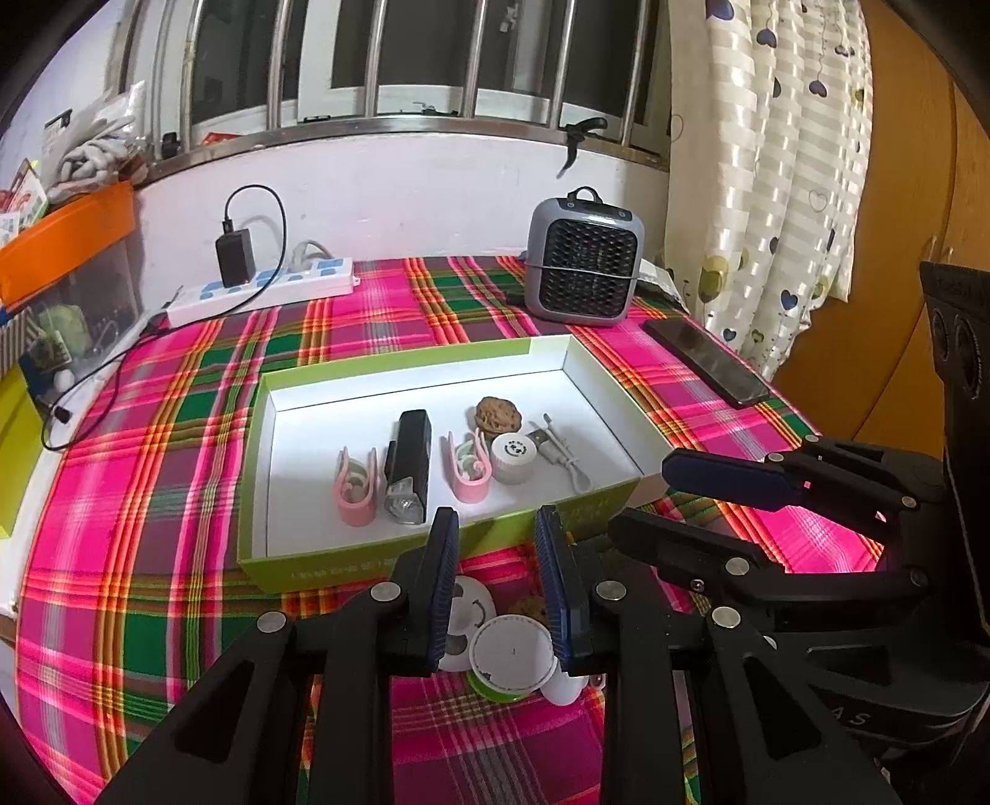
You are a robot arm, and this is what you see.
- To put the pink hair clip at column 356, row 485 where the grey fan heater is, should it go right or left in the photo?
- Right.
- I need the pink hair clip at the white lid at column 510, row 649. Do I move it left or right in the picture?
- Right.
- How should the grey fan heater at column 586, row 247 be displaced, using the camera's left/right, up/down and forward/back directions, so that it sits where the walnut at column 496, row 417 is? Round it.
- Left 9 cm, down 17 cm, back 11 cm.
